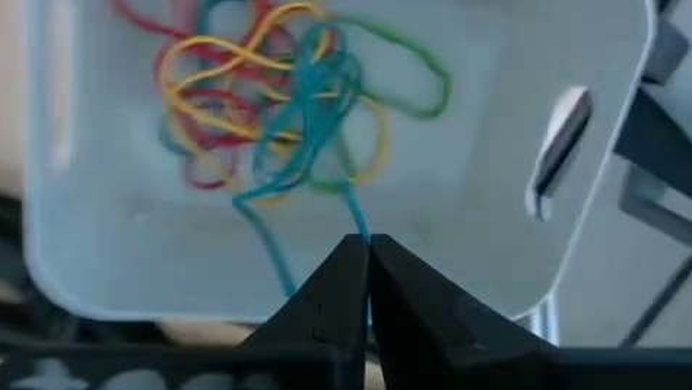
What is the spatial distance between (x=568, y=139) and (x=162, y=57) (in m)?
0.225

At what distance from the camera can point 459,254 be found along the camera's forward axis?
24.0 cm

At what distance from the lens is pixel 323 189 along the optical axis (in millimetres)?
244

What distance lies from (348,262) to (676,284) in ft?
4.604

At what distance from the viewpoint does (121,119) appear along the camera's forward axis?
202 millimetres

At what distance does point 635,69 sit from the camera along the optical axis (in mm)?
171

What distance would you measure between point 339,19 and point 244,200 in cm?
9.8

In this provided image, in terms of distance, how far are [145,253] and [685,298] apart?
4.664ft

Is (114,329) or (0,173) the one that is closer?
(0,173)

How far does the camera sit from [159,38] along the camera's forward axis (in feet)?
0.649

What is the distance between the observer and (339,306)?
0.234ft

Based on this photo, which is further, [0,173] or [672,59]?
[672,59]

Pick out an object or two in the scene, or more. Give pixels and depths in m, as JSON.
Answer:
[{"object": "bin", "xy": [92, 257], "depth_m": 0.173}]

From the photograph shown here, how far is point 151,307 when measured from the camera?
0.168m

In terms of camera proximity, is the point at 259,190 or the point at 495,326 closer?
the point at 495,326

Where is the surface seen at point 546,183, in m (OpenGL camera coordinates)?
(0.119, 0.007, -0.285)

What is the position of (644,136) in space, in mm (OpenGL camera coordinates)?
(400, 79, -641)

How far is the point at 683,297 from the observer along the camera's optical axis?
1227 millimetres
